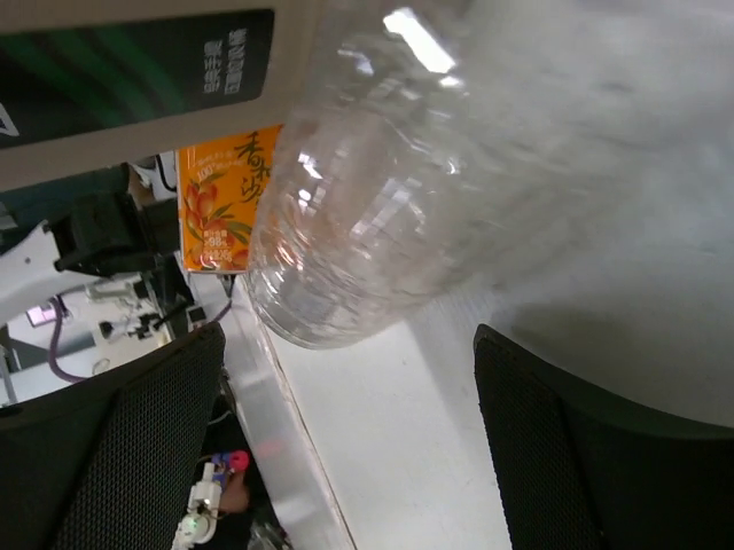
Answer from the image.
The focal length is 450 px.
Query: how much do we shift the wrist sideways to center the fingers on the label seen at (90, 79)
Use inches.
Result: left 1.8
